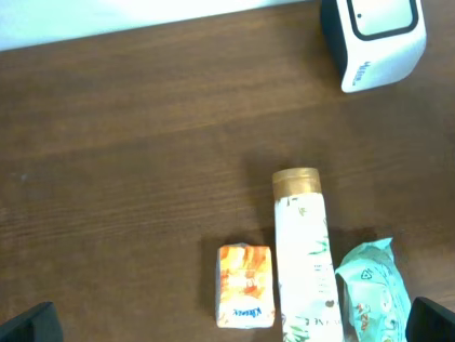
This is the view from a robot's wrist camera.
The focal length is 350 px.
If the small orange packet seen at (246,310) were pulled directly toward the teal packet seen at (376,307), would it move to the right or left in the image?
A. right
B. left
A
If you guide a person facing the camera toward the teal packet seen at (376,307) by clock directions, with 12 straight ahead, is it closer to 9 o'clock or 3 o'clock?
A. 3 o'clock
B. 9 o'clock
B
